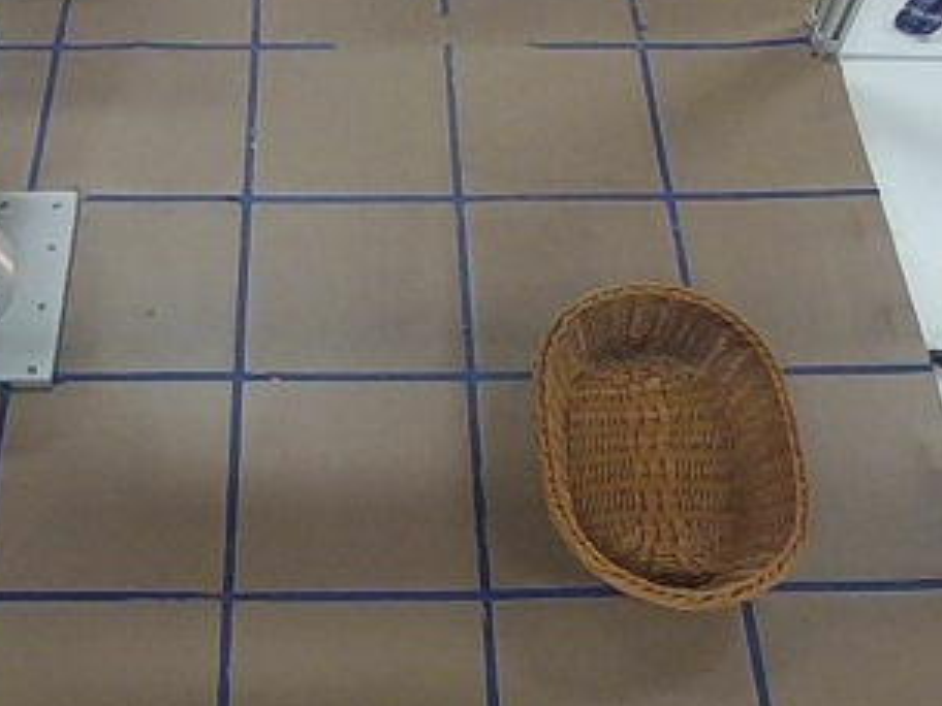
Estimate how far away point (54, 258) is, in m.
1.25
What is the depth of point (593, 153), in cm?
133.1
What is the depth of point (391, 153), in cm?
134.0
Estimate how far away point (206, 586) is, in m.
1.07
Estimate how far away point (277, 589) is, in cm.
107.0
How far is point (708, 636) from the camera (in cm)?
103.9
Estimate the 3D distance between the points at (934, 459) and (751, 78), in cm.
53.8
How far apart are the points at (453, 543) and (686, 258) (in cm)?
43.7
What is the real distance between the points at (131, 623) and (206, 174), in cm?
54.8
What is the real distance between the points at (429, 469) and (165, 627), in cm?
29.7
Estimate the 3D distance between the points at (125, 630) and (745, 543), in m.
0.58
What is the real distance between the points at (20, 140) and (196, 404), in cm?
43.1
